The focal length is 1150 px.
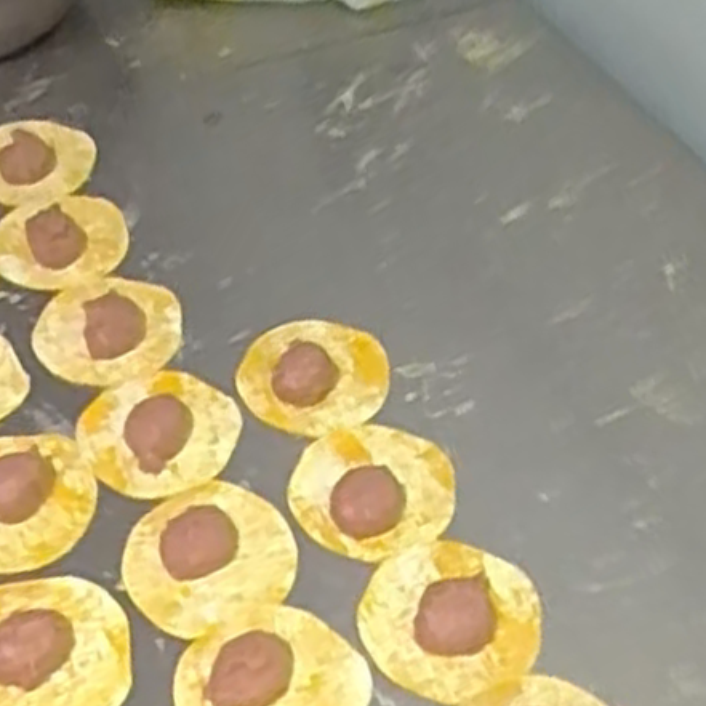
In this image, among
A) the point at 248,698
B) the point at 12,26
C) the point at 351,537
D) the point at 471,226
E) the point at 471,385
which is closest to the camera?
the point at 248,698

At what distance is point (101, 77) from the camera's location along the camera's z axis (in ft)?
2.534

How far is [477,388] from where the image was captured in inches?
25.19

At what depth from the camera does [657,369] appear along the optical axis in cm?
65.0

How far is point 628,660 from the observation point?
21.37 inches

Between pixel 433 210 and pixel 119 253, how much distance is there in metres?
0.199

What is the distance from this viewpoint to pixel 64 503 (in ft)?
1.907

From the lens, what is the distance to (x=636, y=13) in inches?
33.41

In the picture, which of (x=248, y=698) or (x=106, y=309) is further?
(x=106, y=309)

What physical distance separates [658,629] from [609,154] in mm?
345

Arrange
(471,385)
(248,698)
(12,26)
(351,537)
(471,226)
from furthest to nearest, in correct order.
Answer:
1. (12,26)
2. (471,226)
3. (471,385)
4. (351,537)
5. (248,698)

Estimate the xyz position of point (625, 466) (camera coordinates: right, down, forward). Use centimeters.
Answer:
(14.2, 5.9, 61.2)

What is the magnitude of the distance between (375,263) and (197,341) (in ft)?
0.400

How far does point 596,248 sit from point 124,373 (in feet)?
0.966

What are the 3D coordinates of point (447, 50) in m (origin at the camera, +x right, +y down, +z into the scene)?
(0.068, -0.219, 0.830)

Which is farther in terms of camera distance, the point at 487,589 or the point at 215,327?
the point at 215,327

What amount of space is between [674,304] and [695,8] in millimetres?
276

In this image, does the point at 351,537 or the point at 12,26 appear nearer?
the point at 351,537

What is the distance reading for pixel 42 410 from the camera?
0.613 meters

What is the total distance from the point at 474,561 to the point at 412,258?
0.208 meters

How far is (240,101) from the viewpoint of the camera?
78.4 cm

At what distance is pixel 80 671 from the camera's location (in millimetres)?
522

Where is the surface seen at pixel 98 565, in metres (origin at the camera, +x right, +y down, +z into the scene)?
(-0.123, 0.103, 0.556)
